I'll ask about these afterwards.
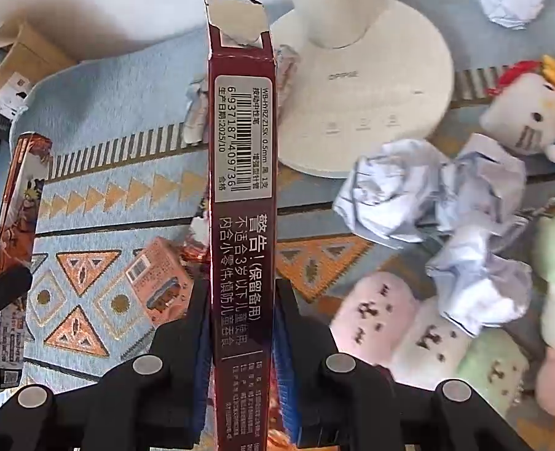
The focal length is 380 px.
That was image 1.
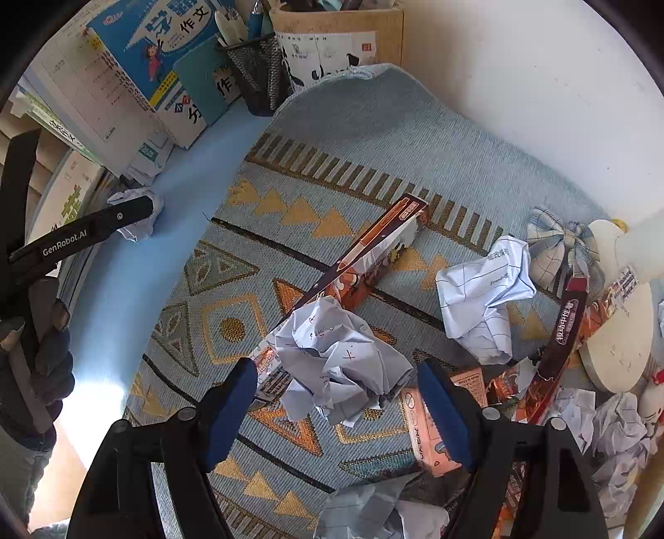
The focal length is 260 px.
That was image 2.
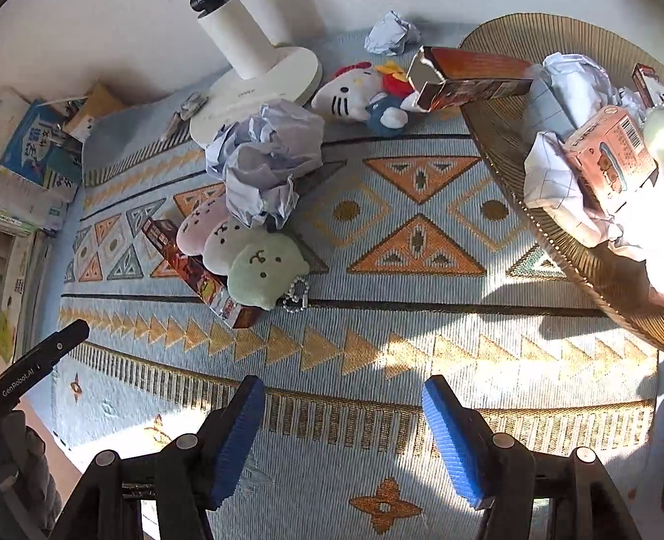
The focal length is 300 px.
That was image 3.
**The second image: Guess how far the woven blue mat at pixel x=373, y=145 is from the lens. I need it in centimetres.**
16.1 cm

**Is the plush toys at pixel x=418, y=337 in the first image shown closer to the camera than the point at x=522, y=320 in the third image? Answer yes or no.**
No

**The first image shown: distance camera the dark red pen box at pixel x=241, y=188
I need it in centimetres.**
9.1 cm

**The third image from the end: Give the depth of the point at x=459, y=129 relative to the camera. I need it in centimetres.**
20.4 cm

